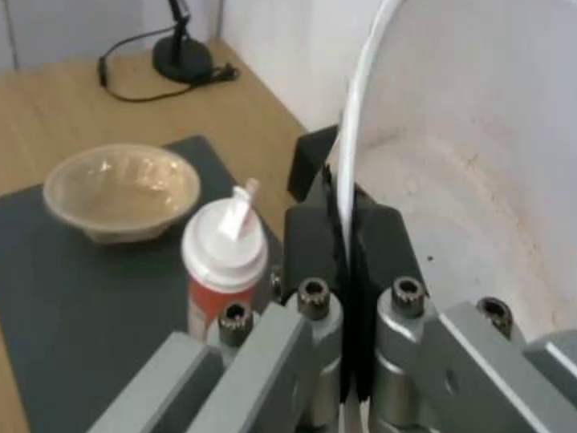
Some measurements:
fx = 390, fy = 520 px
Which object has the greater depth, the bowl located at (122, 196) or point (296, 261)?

In terms of distance to the camera, between the bowl located at (122, 196) and point (296, 261) the larger belongs to the bowl located at (122, 196).

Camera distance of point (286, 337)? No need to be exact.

Point (286, 337) sits 0.08 m from the camera.

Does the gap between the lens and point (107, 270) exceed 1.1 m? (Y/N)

N.

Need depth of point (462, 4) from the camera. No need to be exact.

From where the picture was taken, point (462, 4) is about 0.17 m away.

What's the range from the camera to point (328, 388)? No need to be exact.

The range from the camera to point (328, 388) is 0.09 m.

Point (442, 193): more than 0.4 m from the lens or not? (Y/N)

N.

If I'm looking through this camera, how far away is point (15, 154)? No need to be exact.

Point (15, 154) has a depth from the camera of 0.66 m.

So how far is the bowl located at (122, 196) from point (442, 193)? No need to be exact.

The bowl located at (122, 196) and point (442, 193) are 0.55 m apart.

